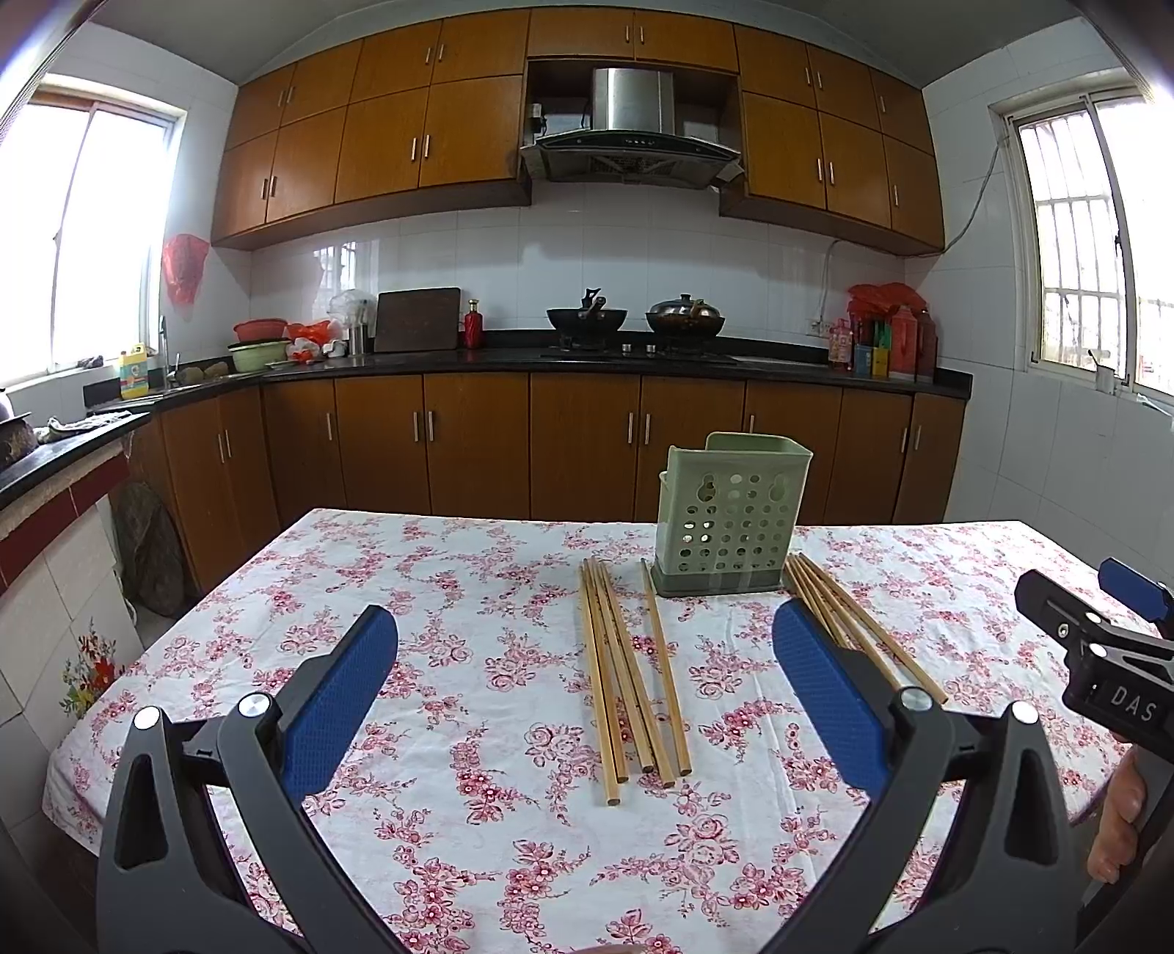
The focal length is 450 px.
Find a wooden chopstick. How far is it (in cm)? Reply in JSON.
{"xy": [658, 630], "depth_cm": 34.9}
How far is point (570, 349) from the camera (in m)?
1.693
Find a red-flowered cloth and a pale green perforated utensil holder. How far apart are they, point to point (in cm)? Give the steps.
Red-flowered cloth: pixel (467, 816), depth ≈ 18.2 cm
Pale green perforated utensil holder: pixel (731, 498), depth ≈ 37.5 cm
Gap in the image plane ≈ 24.6 cm
Depth gap = 37.5 − 18.2 = 19.3 cm
Distance = √(gap in the image plane² + depth gap²) = √(24.6² + 19.3²) = 31.3 cm
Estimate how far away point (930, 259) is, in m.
1.595
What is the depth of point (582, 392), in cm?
149.7
